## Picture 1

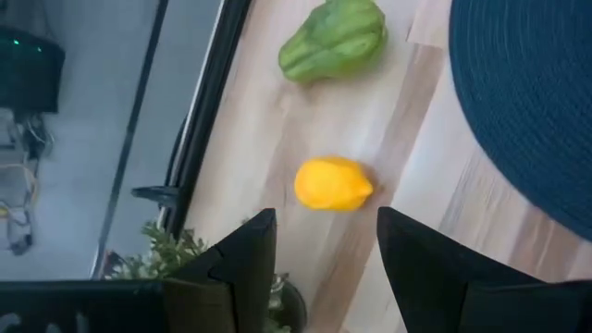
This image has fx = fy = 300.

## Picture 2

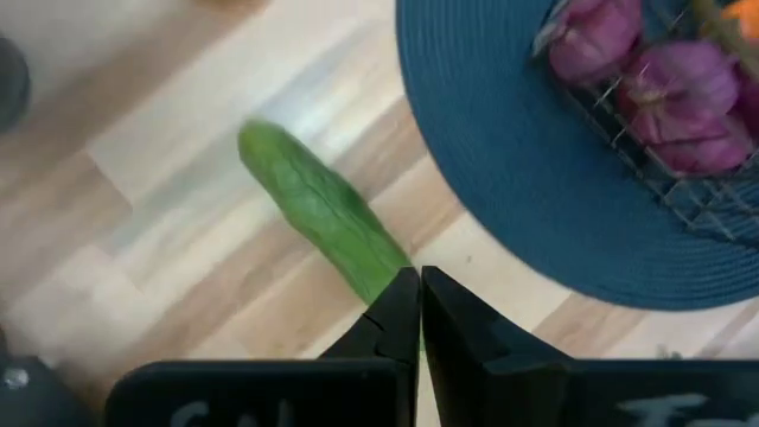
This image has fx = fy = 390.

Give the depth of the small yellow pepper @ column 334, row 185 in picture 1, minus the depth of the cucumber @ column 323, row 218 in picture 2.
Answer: 45 millimetres
